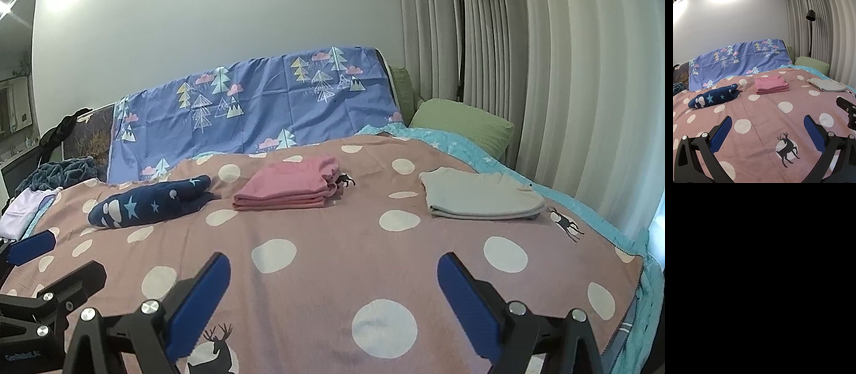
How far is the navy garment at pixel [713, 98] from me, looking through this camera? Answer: Around 0.468 metres
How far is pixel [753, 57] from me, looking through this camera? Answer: Around 1.112 metres
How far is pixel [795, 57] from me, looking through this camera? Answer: Around 1.399 metres
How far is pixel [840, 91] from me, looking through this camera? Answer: Around 0.397 metres
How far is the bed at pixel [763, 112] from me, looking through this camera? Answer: Around 0.359 metres
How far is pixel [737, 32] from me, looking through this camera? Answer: Around 1.070 metres
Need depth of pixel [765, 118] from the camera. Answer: Around 0.333 metres
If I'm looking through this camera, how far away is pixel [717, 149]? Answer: Around 0.064 metres
